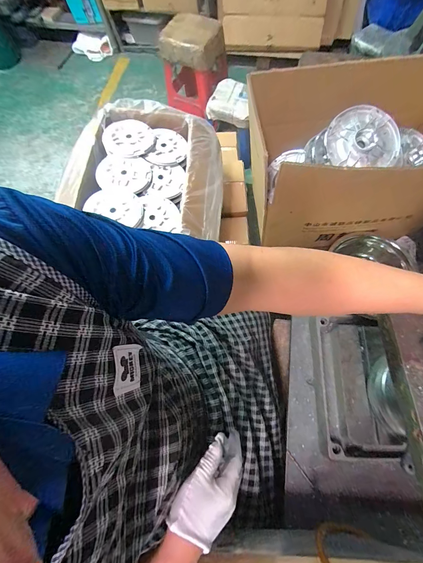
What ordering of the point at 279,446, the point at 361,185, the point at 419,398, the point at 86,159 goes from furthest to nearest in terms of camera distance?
the point at 86,159, the point at 279,446, the point at 361,185, the point at 419,398

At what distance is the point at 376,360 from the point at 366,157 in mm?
410

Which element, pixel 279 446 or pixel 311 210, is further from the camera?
pixel 279 446

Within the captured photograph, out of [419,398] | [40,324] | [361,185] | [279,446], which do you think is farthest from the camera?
[279,446]

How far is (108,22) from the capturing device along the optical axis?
1.982 m

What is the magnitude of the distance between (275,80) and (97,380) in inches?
24.71

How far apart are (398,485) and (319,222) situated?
598 millimetres

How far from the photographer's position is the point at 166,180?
0.727m

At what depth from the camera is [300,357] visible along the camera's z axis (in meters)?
0.600

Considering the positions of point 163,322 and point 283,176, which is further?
point 163,322

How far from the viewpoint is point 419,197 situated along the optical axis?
48.6cm

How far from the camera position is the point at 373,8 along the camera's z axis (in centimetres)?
150.6

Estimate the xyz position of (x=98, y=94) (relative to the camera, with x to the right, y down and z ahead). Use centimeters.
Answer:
(-78.6, -134.0, 195.2)

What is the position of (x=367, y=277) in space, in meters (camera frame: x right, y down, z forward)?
(0.175, -0.004, 0.263)

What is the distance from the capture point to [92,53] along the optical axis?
215.9 centimetres

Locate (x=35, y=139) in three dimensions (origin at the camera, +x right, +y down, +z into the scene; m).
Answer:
(-1.246, -1.022, 2.008)

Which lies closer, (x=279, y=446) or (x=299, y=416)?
(x=299, y=416)

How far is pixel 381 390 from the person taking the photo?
46.6 cm

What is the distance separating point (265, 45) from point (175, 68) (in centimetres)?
72.5

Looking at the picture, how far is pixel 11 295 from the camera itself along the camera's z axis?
172 millimetres

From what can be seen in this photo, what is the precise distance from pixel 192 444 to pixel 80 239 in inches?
12.85

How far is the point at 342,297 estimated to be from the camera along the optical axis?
0.904 ft

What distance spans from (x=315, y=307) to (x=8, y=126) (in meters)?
2.647
